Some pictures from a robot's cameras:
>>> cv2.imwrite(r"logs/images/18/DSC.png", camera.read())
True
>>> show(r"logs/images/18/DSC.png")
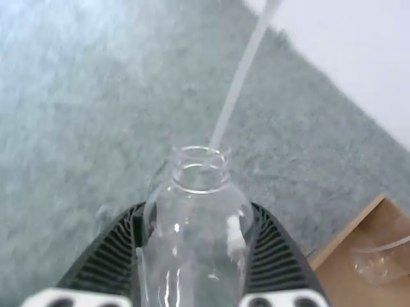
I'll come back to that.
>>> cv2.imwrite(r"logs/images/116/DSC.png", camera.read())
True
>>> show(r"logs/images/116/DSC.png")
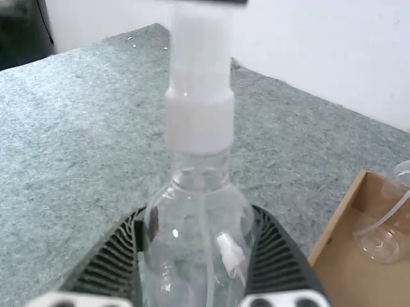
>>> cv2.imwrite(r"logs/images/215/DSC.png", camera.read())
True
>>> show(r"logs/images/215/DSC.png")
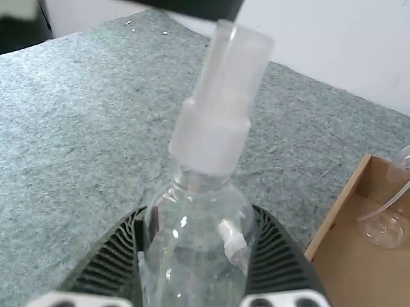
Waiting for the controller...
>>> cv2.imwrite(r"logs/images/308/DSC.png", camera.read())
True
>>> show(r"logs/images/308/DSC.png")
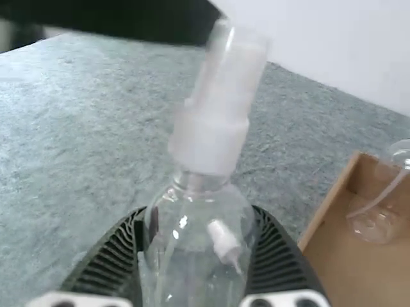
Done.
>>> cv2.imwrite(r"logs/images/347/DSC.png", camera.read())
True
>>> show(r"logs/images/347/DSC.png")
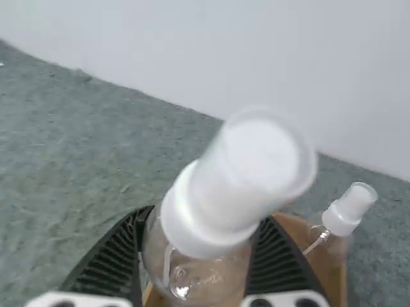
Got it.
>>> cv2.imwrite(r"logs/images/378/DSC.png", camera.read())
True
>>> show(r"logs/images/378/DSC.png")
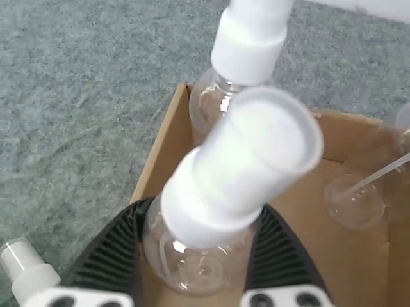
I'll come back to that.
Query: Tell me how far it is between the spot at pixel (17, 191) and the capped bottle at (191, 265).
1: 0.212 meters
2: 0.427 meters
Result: 1: 0.212 meters
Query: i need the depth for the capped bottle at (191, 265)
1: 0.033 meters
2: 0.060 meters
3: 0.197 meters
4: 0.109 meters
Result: 4: 0.109 meters
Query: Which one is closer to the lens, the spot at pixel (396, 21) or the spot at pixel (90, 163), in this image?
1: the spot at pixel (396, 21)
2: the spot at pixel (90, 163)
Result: 2: the spot at pixel (90, 163)
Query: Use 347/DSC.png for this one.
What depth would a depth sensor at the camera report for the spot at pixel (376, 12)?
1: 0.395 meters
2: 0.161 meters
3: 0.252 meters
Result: 1: 0.395 meters
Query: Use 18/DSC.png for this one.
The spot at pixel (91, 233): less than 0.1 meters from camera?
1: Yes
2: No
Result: 2: No
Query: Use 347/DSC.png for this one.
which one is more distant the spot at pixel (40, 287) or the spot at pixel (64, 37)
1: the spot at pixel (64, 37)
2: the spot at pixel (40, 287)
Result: 1: the spot at pixel (64, 37)
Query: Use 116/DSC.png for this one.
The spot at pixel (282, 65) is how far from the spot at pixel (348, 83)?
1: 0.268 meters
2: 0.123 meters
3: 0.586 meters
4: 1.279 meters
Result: 2: 0.123 meters
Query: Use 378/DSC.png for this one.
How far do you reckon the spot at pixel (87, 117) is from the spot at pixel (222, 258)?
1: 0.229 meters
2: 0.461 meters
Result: 1: 0.229 meters
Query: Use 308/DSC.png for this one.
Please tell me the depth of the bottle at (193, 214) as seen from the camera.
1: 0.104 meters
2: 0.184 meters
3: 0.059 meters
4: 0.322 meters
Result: 1: 0.104 meters
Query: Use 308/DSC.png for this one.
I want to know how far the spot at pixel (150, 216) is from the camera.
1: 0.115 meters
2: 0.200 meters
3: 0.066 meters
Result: 1: 0.115 meters
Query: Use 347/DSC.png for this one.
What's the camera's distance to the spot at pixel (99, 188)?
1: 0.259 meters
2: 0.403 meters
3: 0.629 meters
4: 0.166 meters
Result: 2: 0.403 meters
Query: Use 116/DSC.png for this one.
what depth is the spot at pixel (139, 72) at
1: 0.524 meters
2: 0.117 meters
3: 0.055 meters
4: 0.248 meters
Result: 1: 0.524 meters
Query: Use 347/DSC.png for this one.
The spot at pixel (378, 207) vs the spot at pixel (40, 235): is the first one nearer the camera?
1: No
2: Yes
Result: 1: No
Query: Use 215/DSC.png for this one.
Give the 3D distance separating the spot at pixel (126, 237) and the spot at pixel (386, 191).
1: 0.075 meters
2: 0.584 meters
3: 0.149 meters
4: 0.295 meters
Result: 4: 0.295 meters
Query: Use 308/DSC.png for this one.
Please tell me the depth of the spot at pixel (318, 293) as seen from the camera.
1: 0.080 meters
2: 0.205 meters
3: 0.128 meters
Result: 1: 0.080 meters
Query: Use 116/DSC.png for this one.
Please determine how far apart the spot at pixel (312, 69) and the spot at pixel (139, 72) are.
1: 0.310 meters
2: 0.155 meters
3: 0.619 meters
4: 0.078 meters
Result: 1: 0.310 meters
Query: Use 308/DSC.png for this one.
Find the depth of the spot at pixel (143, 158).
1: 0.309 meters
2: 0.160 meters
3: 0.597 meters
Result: 1: 0.309 meters
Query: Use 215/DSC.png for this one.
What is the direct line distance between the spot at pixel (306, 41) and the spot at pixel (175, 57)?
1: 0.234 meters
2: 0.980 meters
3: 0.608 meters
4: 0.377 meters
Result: 1: 0.234 meters
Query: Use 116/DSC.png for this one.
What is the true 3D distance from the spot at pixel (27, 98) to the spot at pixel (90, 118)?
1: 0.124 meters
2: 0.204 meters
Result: 1: 0.124 meters
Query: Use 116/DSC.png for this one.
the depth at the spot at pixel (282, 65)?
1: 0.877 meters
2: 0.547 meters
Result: 2: 0.547 meters
